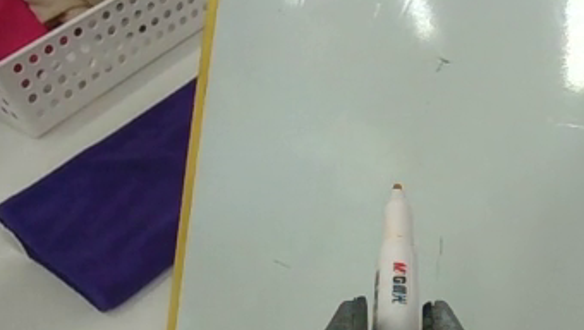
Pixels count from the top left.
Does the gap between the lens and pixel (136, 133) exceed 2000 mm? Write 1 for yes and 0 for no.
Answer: 0
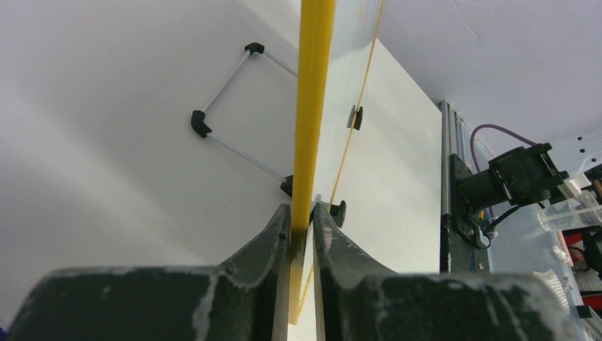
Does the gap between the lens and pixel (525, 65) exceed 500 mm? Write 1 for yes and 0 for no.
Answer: 1
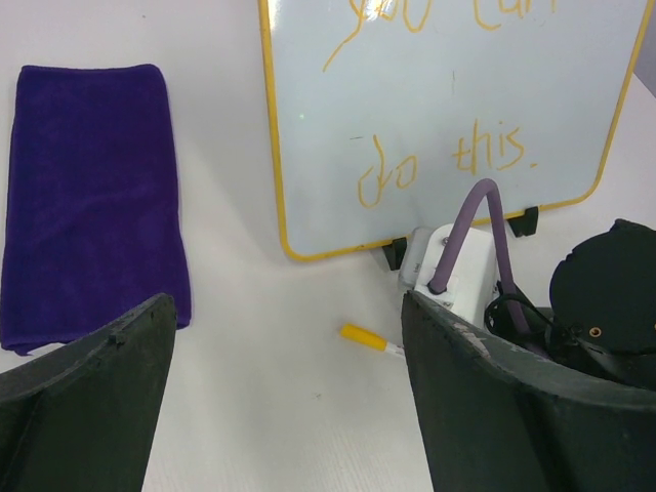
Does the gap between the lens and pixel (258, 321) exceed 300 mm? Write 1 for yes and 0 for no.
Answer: 1
